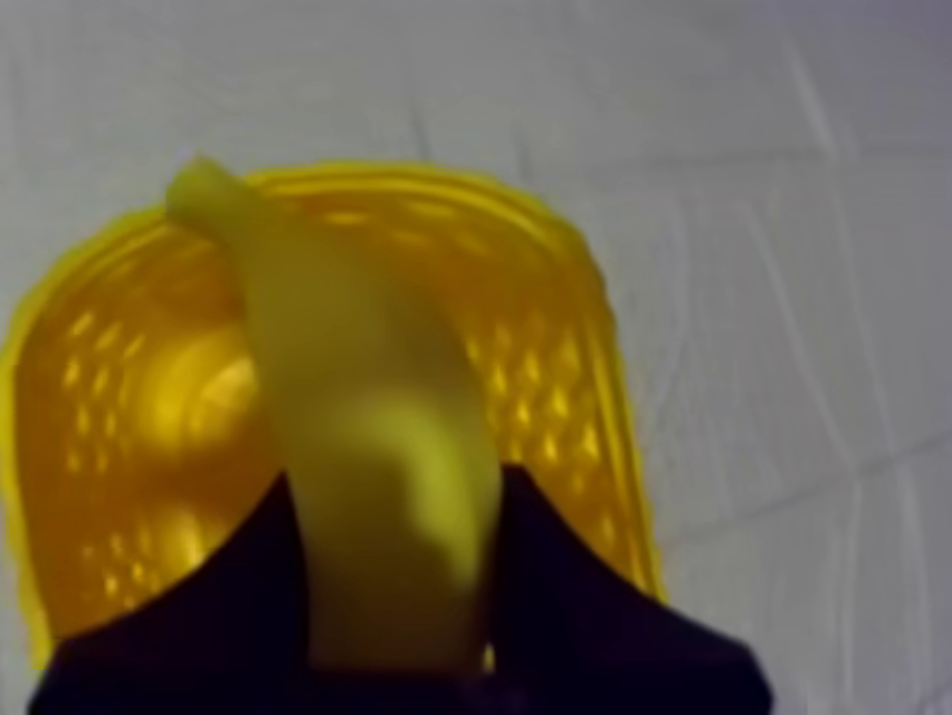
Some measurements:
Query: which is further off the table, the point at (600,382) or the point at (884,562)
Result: The point at (600,382)
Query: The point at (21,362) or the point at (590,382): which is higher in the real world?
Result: The point at (21,362)
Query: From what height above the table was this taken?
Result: 301 millimeters
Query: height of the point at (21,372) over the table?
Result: 107 millimeters
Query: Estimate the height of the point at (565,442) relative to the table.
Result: 65 millimeters
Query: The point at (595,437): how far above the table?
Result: 81 millimeters
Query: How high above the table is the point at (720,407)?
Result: 0 millimeters
